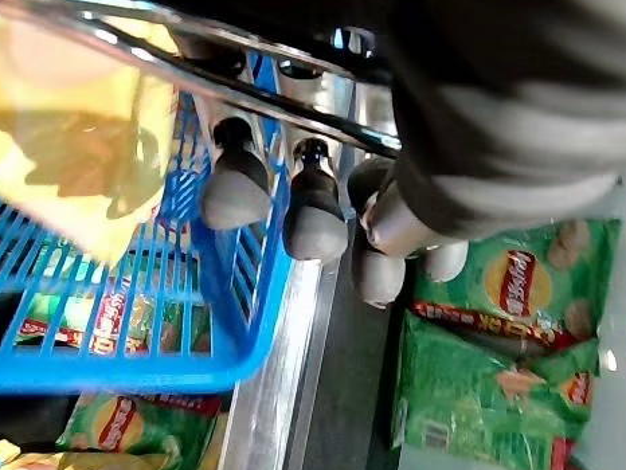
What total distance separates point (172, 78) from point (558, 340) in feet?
1.405

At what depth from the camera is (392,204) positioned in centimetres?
9.4

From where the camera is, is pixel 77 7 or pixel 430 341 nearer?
pixel 77 7

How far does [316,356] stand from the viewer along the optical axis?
0.902 feet

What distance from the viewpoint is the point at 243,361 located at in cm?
22.7

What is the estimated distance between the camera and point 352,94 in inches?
4.38

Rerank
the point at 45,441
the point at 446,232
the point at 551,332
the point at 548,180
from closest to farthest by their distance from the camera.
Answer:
the point at 548,180, the point at 446,232, the point at 551,332, the point at 45,441

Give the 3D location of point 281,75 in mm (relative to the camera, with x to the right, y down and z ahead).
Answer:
(-8, -41, 113)

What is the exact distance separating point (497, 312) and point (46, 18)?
43.0cm

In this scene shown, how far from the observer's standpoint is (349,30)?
81 mm

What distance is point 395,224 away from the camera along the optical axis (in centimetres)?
9.7

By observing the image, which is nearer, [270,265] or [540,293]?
[270,265]

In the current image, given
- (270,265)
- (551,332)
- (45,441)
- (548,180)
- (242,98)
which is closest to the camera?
(548,180)

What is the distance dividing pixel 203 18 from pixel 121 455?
57.3 centimetres

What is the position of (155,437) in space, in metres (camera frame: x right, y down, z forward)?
(-0.210, 0.269, 0.544)

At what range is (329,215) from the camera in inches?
4.50

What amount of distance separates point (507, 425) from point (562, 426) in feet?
0.156

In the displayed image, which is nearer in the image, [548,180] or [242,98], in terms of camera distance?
[548,180]

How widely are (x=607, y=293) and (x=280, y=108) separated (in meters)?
0.413

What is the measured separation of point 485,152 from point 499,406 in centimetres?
41.2

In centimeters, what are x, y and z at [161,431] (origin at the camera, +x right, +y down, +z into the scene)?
(-20.1, 26.2, 54.3)

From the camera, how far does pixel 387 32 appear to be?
0.212 feet

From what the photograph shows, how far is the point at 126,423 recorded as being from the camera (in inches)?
21.67
